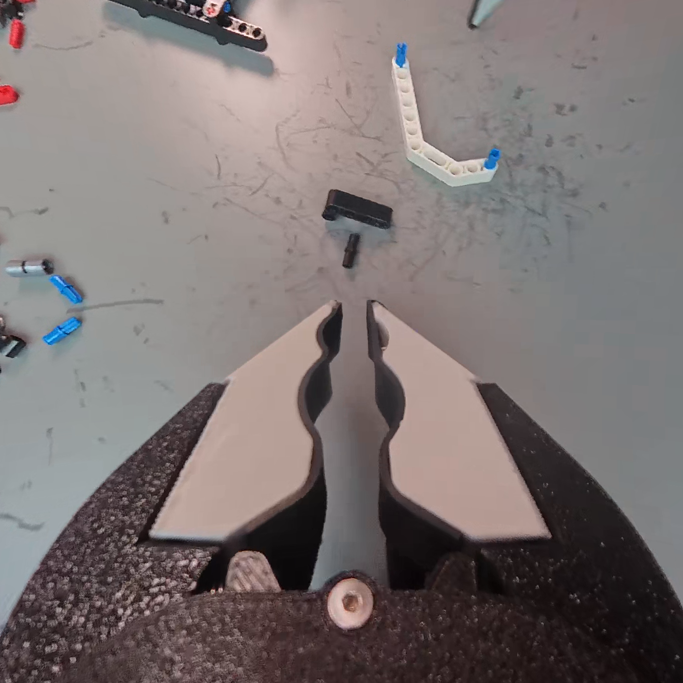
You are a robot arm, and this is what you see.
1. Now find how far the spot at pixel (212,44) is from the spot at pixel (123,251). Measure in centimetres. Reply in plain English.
distance from the spot at pixel (123,251) to the spot at pixel (212,44) is roughly 12.3 cm
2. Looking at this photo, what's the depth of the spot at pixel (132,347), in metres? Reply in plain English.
The spot at pixel (132,347) is at a depth of 0.184 m.
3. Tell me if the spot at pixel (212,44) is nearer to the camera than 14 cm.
No.
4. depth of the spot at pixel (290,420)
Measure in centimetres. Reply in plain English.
From the lens, the spot at pixel (290,420) is about 8.6 cm away.
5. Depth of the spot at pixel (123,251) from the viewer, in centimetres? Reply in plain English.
The distance between the lens and the spot at pixel (123,251) is 19.5 cm.
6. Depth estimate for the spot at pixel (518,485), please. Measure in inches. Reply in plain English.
Looking through the camera, the spot at pixel (518,485) is about 2.8 in away.
